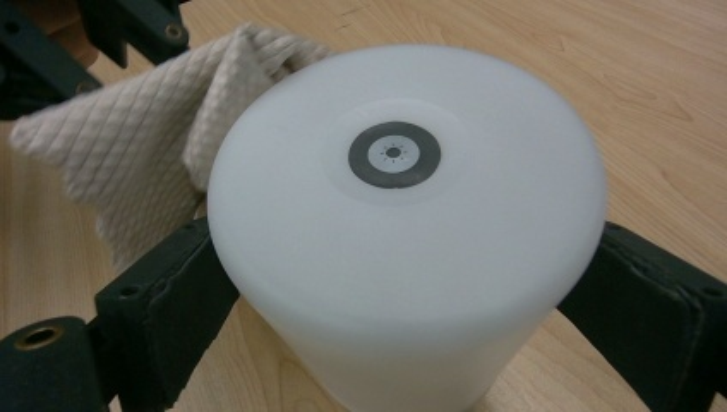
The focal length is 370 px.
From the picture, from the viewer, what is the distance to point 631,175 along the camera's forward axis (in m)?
0.210

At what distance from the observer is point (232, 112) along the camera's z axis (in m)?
0.107

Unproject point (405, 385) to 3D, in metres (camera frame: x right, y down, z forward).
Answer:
(0.008, 0.033, 0.069)

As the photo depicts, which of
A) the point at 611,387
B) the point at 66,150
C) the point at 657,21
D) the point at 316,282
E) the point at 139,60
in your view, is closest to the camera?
the point at 316,282

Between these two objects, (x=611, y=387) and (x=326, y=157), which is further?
(x=611, y=387)

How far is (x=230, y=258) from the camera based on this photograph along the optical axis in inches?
2.46

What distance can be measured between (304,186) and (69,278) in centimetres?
22.4

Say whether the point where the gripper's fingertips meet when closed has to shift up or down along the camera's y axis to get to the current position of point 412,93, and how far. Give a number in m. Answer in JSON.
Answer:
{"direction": "up", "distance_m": 0.030}

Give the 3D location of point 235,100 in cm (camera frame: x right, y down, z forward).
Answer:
(-3.6, -3.0, 10.6)

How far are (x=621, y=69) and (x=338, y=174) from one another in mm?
290

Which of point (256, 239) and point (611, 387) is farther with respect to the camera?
point (611, 387)

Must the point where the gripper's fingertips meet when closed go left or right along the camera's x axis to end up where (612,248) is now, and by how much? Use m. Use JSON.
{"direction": "right", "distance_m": 0.040}

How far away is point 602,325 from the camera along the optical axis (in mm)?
76

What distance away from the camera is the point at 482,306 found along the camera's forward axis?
5.3 centimetres

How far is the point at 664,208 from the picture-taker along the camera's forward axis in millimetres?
196

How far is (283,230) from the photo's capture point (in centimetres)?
6.2

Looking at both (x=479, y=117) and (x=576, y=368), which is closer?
(x=479, y=117)

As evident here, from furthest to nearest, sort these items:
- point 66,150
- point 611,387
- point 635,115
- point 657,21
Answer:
1. point 657,21
2. point 635,115
3. point 611,387
4. point 66,150

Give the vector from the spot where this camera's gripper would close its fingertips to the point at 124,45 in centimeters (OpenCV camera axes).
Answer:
(-10.0, -6.8, 2.9)

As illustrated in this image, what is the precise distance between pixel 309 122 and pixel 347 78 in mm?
15

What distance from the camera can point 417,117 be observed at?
0.240 feet

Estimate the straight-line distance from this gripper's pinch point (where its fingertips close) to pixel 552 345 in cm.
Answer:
10.6

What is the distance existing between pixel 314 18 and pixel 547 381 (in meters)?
0.350

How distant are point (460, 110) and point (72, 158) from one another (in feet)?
0.326

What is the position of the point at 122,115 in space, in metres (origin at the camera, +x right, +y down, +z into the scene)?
(-0.065, -0.024, 0.101)

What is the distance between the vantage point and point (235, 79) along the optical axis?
0.104 meters
